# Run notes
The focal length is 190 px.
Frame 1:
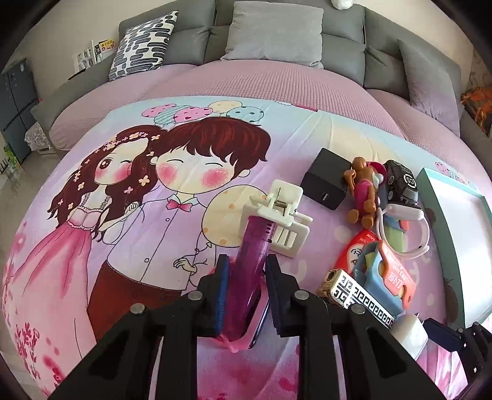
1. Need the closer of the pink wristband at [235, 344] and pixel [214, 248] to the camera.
the pink wristband at [235, 344]
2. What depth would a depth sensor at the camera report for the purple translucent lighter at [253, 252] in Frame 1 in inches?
around 5 inches
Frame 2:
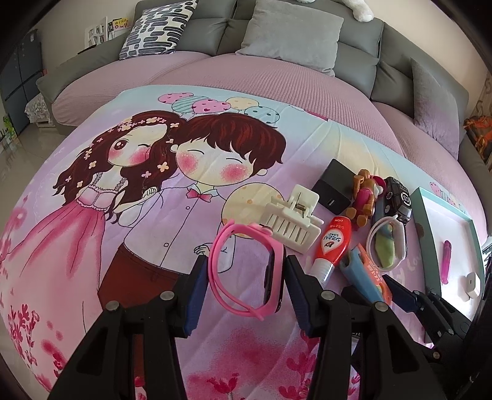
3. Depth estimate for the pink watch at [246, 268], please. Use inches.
around 6 inches
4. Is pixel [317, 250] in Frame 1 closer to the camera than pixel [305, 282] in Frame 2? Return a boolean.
false
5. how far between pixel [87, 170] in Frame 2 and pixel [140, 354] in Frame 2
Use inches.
around 9 inches
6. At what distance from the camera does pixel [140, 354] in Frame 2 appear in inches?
around 3 inches
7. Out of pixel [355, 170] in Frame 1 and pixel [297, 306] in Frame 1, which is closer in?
pixel [297, 306] in Frame 1
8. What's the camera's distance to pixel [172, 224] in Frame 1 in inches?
around 6 inches
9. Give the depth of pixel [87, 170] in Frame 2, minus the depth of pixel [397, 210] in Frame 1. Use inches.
2 inches
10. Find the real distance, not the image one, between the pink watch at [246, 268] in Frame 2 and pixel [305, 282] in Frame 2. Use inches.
around 3 inches
